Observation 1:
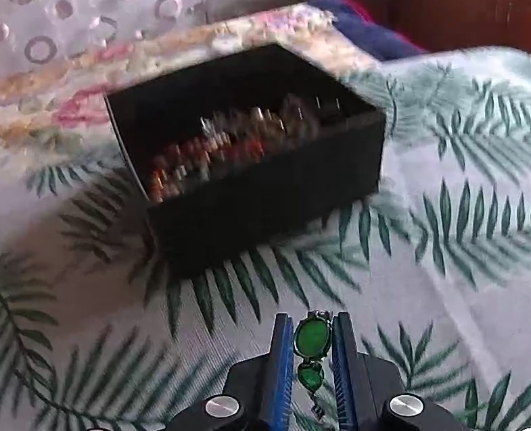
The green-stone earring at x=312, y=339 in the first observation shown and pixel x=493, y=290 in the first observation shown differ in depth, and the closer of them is the green-stone earring at x=312, y=339 in the first observation shown.
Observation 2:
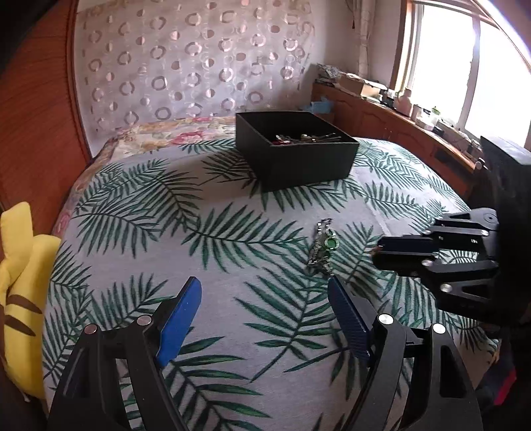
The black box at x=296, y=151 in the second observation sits 199 mm from the camera.
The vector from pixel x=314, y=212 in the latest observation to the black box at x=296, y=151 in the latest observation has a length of 66 mm.
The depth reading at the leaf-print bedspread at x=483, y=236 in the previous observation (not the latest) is 208 mm.
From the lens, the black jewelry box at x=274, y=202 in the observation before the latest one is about 202 mm away.
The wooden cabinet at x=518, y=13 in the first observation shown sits 1128 mm from the camera.
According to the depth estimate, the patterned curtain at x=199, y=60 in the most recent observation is 1330 mm from the camera.
